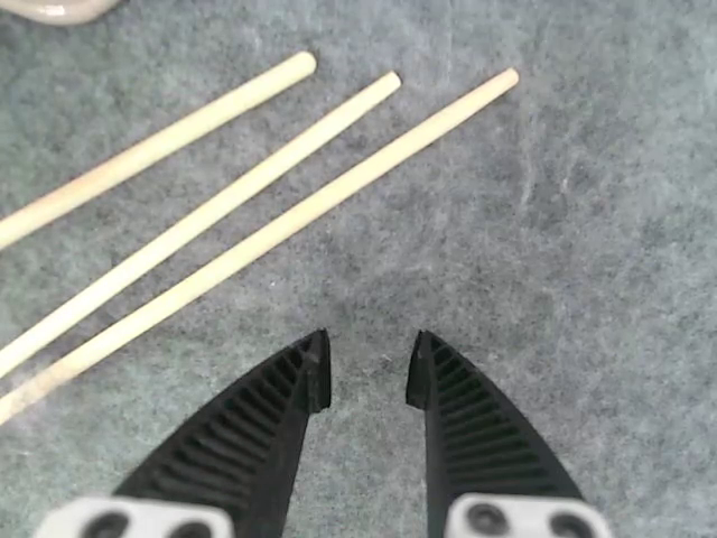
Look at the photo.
The distance between the lens and the worktop located at (583, 168) is 0.140 m.
The distance of the worktop located at (583, 168) from point (655, 380) is about 0.067 m.
Point (457, 204) and point (706, 508) sit about 0.126 m from each other.
The range from the camera to point (652, 451) is 0.153 m.
distance from point (537, 204) to point (383, 509) is roughly 0.097 m
Point (457, 204) is at a depth of 0.138 m.
Point (655, 380) has a depth from the camera of 0.150 m.
